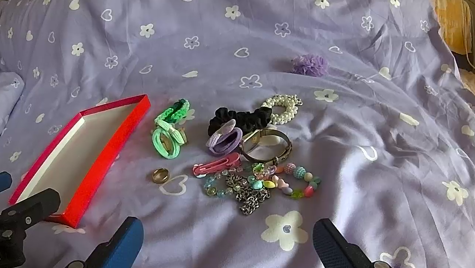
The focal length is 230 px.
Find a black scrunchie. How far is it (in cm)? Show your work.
Position in the image: (249, 121)
Edges: (209, 122), (270, 119)
Size in pixels = √((270 - 209)² + (122 - 119)²) = 61 px
Real size ≈ 8.4 cm
Depth = focal length × real size / size in pixels = 230 × 8.4 / 61 = 31.7 cm
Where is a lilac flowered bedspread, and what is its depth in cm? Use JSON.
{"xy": [415, 166], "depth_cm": 20.2}
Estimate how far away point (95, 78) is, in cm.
54.6
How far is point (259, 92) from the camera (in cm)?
38.2
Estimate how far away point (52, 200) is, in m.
0.131
